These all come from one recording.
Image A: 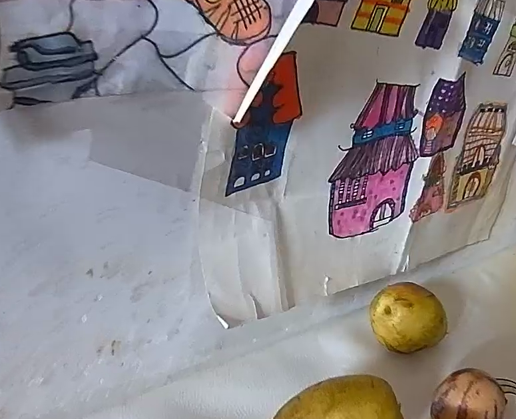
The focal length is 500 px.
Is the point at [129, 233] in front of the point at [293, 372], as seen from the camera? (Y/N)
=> Y
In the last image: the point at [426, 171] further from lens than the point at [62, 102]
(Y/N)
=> Y
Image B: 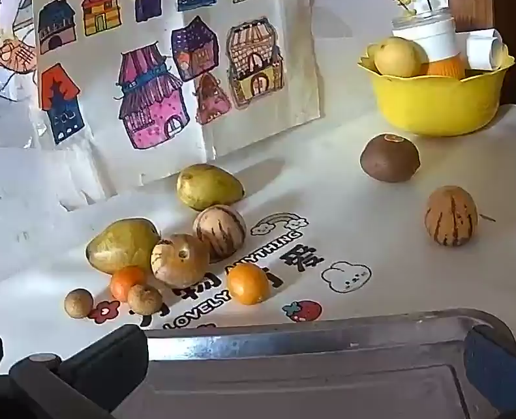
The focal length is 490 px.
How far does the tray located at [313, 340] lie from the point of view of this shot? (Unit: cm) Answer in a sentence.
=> In camera coordinates, the tray located at [313, 340] has a depth of 34.0 centimeters.
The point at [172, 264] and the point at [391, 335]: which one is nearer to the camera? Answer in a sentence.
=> Of the point at [172, 264] and the point at [391, 335], the lower depth value goes to the point at [391, 335].
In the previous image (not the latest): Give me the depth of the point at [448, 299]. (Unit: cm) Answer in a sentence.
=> The estimated depth of the point at [448, 299] from the camera is 42.8 centimeters.
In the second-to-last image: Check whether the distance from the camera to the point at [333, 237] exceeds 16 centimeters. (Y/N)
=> Y
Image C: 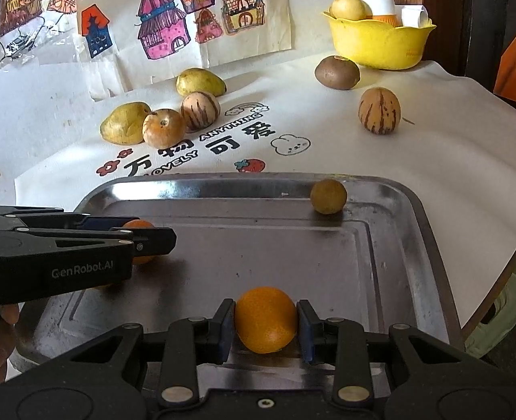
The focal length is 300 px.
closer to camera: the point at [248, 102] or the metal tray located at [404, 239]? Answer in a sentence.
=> Between the metal tray located at [404, 239] and the point at [248, 102], the nearer to the camera turns out to be the metal tray located at [404, 239].
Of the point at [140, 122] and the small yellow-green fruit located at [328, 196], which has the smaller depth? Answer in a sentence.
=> Depth-wise, of the point at [140, 122] and the small yellow-green fruit located at [328, 196], the nearer is the small yellow-green fruit located at [328, 196].
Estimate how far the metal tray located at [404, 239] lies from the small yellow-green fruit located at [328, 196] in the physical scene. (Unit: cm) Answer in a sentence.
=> In the real scene, the small yellow-green fruit located at [328, 196] and the metal tray located at [404, 239] are separated by 6.5 centimeters, point to point.
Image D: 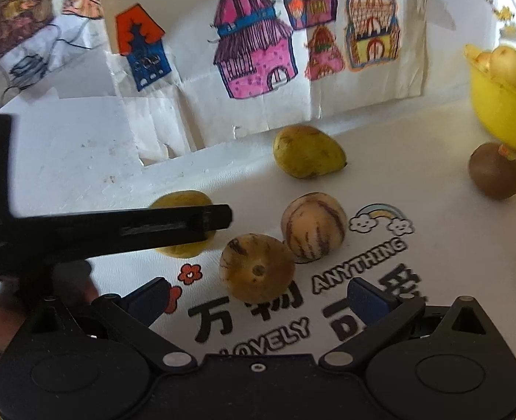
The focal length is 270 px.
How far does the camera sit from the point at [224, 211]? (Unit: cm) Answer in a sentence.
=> From the viewpoint of this photo, the point at [224, 211] is 19.1 centimeters away.
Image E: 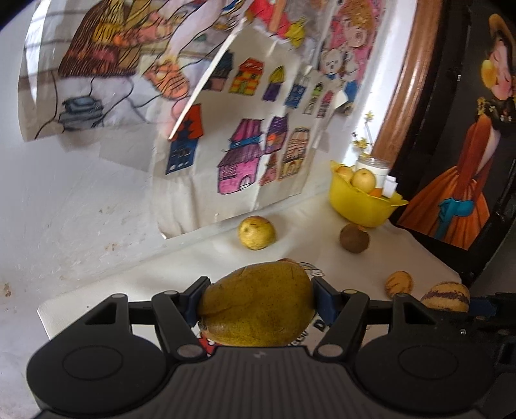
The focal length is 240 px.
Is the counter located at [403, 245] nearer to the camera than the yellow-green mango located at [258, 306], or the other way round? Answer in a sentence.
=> Weighing the yellow-green mango located at [258, 306] against the counter located at [403, 245] for camera distance, the nearer is the yellow-green mango.
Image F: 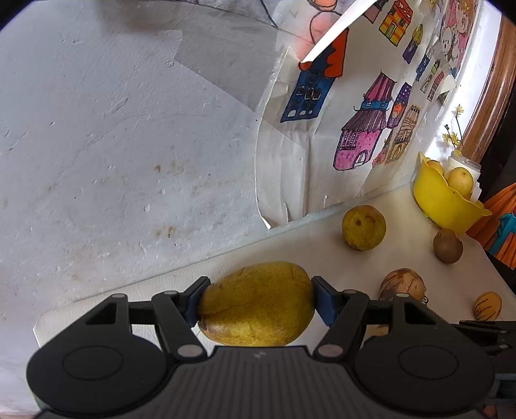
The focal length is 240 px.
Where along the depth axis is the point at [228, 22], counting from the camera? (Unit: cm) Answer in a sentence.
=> The photo places the point at [228, 22] at a depth of 8.2 centimeters.
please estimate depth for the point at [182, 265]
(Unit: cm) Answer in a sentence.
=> From the lens, the point at [182, 265] is about 18.0 centimeters away.
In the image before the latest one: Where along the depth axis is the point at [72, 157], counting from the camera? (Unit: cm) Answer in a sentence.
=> Seen from the camera, the point at [72, 157] lies at a depth of 15.5 centimeters.
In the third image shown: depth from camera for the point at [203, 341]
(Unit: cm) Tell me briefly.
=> The depth of the point at [203, 341] is 9.5 centimeters.
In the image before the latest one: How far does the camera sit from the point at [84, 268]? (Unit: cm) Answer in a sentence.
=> The estimated depth of the point at [84, 268] from the camera is 21.6 centimeters.
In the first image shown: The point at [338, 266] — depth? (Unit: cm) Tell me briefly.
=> The point at [338, 266] is at a depth of 34.1 centimeters.
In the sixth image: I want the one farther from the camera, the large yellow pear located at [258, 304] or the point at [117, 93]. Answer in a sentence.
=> Seen from the camera, of the large yellow pear located at [258, 304] and the point at [117, 93] the further one is the large yellow pear located at [258, 304].
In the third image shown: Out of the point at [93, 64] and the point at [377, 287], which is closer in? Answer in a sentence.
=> Comparing the point at [93, 64] with the point at [377, 287], the nearer to the camera is the point at [377, 287].
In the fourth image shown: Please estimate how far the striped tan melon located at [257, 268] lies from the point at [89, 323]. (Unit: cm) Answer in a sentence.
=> The point at [89, 323] lies at a distance from the striped tan melon located at [257, 268] of about 11.4 centimeters.
